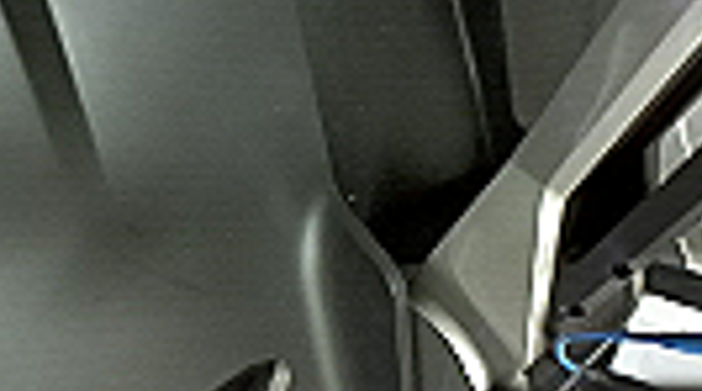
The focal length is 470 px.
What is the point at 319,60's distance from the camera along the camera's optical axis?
0.32 metres

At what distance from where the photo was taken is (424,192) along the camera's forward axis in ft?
1.25

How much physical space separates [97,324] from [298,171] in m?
0.13

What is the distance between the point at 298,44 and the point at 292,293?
0.469 feet

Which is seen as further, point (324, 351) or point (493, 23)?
point (493, 23)

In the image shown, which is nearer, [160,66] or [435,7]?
[160,66]

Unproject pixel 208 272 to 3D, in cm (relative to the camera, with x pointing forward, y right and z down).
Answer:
(24.4, -7.4, 4.0)

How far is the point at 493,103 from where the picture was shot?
0.41 metres

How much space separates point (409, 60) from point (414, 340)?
20.7 centimetres

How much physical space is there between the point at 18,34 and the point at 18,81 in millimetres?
19

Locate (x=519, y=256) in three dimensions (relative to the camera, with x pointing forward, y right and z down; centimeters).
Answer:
(23.6, 8.3, 3.0)

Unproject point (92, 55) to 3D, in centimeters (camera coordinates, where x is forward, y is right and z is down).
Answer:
(20.2, -11.3, -6.1)

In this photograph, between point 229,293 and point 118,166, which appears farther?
point 229,293

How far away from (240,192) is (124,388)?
110 millimetres

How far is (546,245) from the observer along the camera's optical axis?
229 millimetres

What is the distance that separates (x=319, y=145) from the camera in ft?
0.93

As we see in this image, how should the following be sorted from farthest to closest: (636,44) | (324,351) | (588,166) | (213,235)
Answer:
1. (324,351)
2. (213,235)
3. (588,166)
4. (636,44)

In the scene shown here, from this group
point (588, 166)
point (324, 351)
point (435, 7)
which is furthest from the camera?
point (435, 7)

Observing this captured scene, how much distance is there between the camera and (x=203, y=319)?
0.801ft

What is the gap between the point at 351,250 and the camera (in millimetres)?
277

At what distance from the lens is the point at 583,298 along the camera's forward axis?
22.6 cm

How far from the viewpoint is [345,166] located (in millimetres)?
329

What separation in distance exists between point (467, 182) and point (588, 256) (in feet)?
0.64
